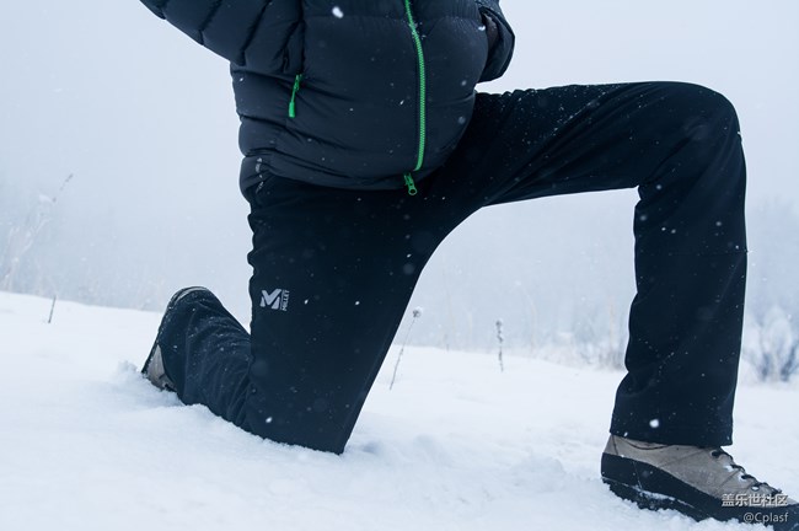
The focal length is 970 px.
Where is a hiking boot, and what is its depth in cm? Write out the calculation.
Position in the image: (693, 482)
Edges: (602, 457), (797, 511)
Apparent size = sqrt((797 - 602)**2 + (511 - 457)**2) = 202 px
Actual size ~ 26.8 cm
Depth = focal length * actual size / apparent size = 970 * 26.8 / 202 = 128.7 cm
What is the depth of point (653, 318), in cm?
136.5
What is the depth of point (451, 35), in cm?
136.1
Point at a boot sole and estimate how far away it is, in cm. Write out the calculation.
Position in the image: (679, 493)
Edges: (602, 473), (797, 527)
Apparent size = sqrt((797 - 602)**2 + (527 - 473)**2) = 202 px
Actual size ~ 27.2 cm
Depth = focal length * actual size / apparent size = 970 * 27.2 / 202 = 130.6 cm
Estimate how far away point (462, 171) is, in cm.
151.3
